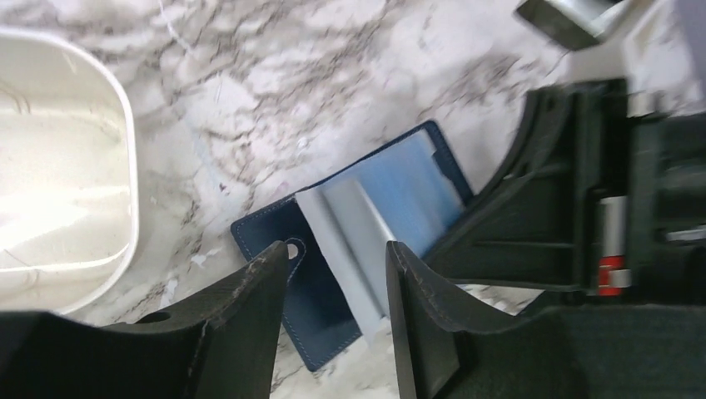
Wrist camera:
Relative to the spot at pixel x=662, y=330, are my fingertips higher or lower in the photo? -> Higher.
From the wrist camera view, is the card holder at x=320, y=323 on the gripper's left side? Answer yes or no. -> Yes.
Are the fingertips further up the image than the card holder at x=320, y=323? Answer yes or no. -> Yes.
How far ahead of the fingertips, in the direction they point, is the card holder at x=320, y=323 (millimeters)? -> 7 millimeters.
